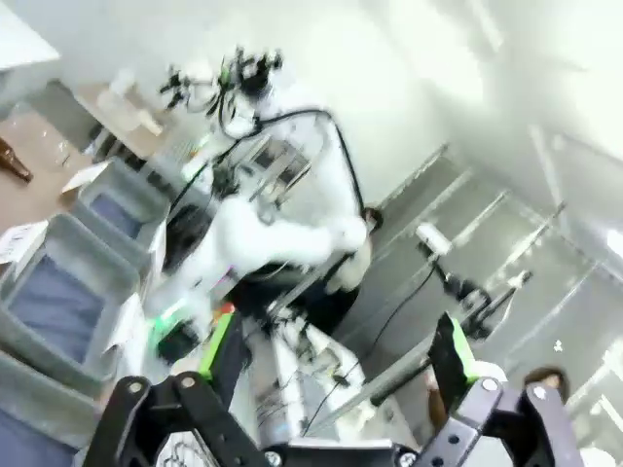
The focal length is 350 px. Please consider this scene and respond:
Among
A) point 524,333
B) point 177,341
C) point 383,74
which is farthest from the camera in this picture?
point 383,74

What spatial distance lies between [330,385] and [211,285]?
598mm

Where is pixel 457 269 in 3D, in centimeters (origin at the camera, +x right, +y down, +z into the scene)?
(116.5, 25.0, 266.3)

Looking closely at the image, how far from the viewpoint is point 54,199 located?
68.4 centimetres

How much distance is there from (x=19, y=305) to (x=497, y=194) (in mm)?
3264

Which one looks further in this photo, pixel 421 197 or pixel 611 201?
pixel 421 197

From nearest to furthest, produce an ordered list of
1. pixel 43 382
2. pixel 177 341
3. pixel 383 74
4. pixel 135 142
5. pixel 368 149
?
pixel 43 382 < pixel 177 341 < pixel 135 142 < pixel 383 74 < pixel 368 149

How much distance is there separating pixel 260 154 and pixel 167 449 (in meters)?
2.190

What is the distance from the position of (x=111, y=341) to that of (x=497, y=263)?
2649 mm

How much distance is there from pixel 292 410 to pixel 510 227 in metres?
2.401

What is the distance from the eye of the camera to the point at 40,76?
2.167m

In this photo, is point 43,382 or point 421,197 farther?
point 421,197

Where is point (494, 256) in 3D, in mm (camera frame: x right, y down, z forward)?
(1435, 139, 2527)

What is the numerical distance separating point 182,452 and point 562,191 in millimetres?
2746

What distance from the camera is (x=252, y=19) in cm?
238.2

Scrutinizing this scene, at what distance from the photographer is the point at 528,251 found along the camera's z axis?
2.338 meters

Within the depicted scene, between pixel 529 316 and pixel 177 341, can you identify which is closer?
pixel 177 341

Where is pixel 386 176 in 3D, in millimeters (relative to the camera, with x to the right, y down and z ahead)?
(762, -629, 3483)

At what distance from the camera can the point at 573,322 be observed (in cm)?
182.6

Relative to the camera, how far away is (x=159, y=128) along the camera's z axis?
6.750ft

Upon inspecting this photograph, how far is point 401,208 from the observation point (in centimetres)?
347.9

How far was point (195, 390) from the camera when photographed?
0.296 feet

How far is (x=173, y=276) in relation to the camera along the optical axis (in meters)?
0.966
